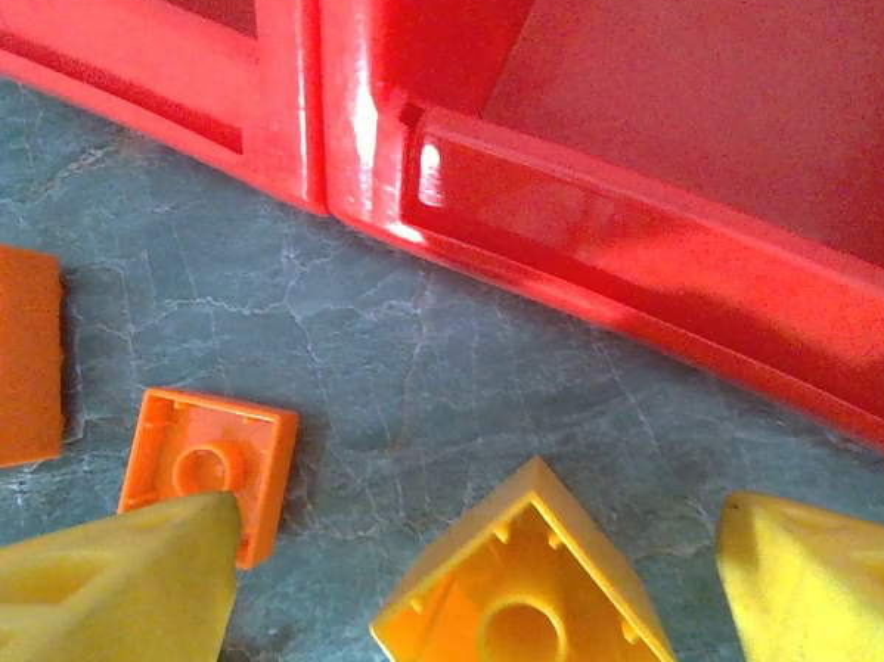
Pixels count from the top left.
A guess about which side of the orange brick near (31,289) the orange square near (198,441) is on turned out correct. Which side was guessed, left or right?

Right.

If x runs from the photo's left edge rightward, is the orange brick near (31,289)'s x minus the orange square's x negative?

Yes.

